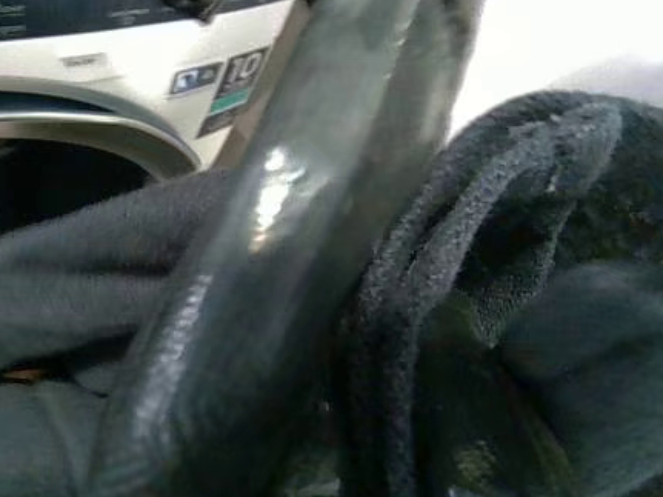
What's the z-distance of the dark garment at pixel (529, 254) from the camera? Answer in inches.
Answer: It's about 3.3 inches away.
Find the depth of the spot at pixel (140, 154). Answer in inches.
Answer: The spot at pixel (140, 154) sits about 17.5 inches away.
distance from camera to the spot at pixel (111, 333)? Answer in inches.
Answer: Around 4.1 inches.
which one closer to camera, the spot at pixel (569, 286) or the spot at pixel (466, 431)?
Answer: The closer one is the spot at pixel (466, 431).
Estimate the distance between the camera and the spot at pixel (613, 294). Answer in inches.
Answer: That's 3.1 inches.
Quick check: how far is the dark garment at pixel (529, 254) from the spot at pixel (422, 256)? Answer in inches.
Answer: Approximately 0.9 inches.
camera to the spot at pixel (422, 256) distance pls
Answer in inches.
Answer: I'd estimate 2.7 inches.
